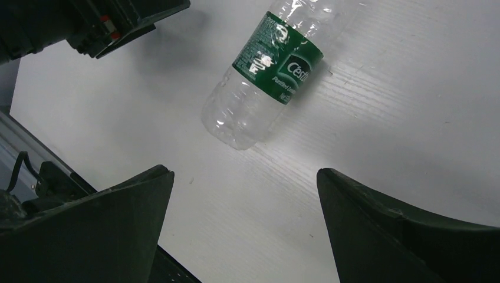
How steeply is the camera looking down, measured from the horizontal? 67°.
